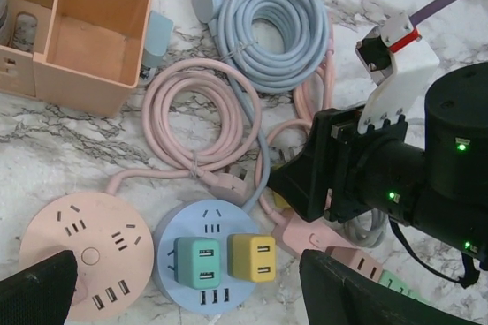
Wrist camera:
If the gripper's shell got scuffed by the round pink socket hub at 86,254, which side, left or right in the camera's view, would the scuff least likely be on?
right

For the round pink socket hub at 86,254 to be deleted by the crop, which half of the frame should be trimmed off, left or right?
left

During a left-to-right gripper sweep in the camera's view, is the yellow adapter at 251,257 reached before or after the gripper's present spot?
after

